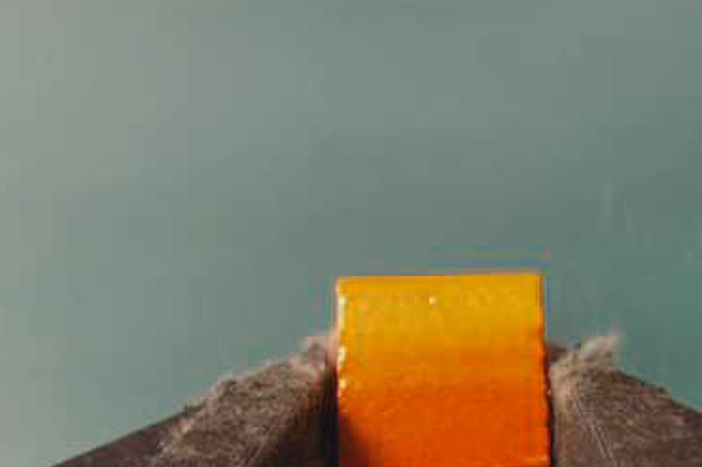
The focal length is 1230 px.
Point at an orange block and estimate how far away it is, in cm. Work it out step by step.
Pixel: (441, 352)
Endpoints: (340, 384), (546, 380)
Size in the image = √((546 - 340)² + (384 - 380)²) = 206 px
Physical size ≈ 2.5 cm
Depth = focal length · physical size / size in the image = 1230 · 2.5 / 206 = 14.9 cm
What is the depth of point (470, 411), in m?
0.14
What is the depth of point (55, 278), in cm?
30.9
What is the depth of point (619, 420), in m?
0.12
